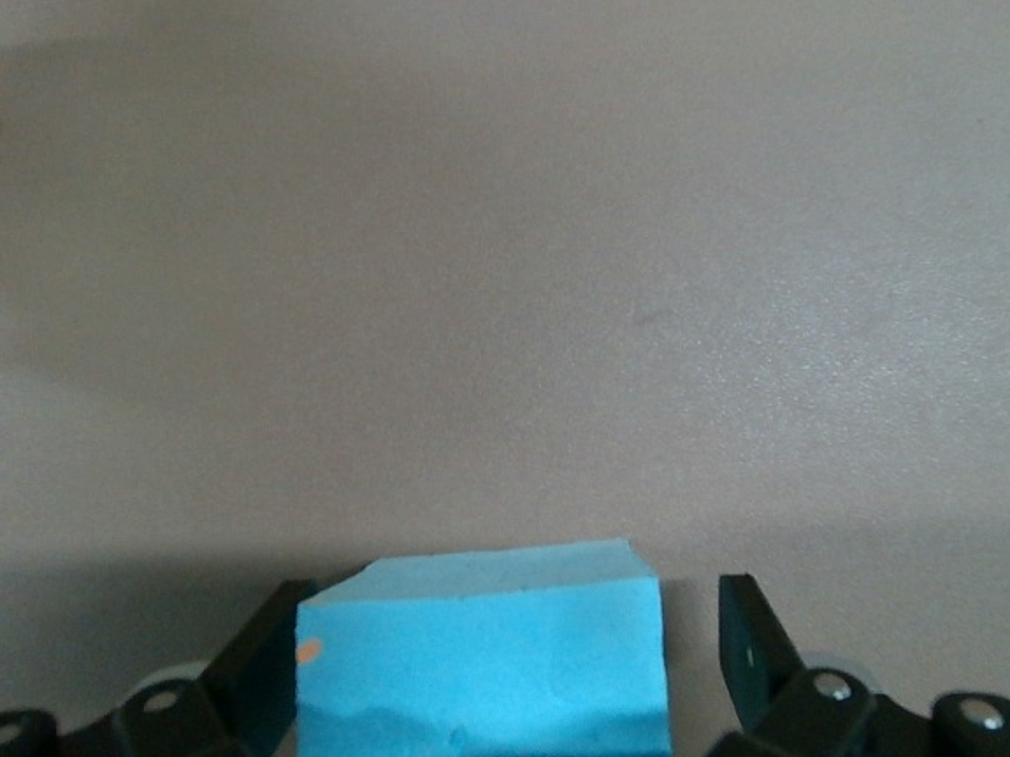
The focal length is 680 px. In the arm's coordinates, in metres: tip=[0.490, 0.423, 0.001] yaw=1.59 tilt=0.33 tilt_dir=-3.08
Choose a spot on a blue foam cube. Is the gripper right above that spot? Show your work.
Blue foam cube: at (483, 650)
Going straight down, the gripper lands at: (521, 585)
Offset right in the picture ~ -0.003 m
Offset up in the picture ~ -0.004 m
Picture right, in the arm's axes = (cos(yaw), sin(yaw)) = (cos(1.59), sin(1.59)) = (-0.019, 1.000)
Picture up, in the arm's axes = (-sin(yaw), cos(yaw)) = (-1.000, -0.019)
Move = offset right * picture right + offset up * picture up = -0.003 * (-0.019, 1.000) + (-0.004) * (-1.000, -0.019) = (0.004, -0.003) m
Goal = tip + move = (0.490, 0.423) + (0.004, -0.003) = (0.494, 0.420) m
Distance to move = sqrt(0.004**2 + (-0.003)**2) = 0.005 m
Lined up (within 0.02 m)? 0.005 < 0.02, so yes
